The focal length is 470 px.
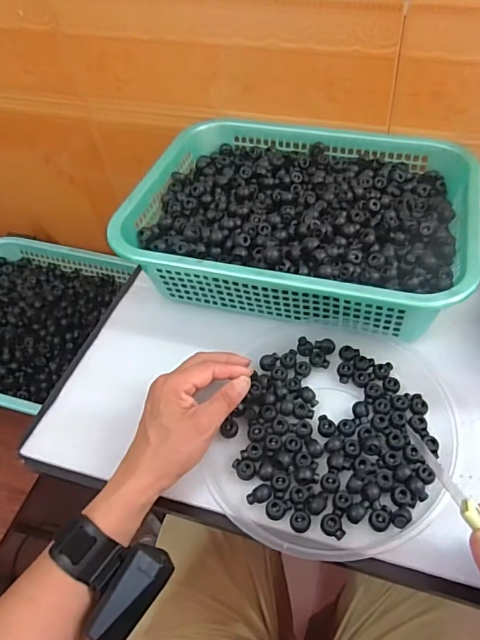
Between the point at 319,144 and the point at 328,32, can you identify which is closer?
the point at 328,32

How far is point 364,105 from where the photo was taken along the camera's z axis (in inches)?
23.86

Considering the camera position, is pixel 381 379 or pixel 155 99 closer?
pixel 381 379

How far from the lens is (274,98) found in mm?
645

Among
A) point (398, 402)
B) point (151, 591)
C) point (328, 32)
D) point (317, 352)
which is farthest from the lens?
point (328, 32)

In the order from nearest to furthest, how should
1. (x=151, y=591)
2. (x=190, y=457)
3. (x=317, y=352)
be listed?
(x=151, y=591) < (x=190, y=457) < (x=317, y=352)

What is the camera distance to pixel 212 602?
51.6 centimetres

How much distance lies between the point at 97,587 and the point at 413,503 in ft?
0.86

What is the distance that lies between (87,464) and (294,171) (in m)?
0.43

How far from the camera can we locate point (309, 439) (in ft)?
1.45

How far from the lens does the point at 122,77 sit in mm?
687

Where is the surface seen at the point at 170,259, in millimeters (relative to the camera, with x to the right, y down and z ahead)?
(-68, -60, 490)

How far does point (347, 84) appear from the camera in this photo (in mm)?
591

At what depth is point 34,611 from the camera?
34.8cm

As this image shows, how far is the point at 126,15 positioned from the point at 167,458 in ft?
1.78

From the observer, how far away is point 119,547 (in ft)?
1.26

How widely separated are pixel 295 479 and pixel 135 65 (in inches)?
22.85

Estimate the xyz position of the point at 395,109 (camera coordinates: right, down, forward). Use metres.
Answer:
(0.198, -0.265, 0.591)

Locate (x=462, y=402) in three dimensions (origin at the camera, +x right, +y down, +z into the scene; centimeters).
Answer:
(22.3, 8.4, 45.2)

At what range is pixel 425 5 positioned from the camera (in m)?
0.50

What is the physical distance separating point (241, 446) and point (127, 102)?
21.11 inches

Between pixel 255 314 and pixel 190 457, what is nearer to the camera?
pixel 190 457

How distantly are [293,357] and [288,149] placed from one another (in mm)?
311
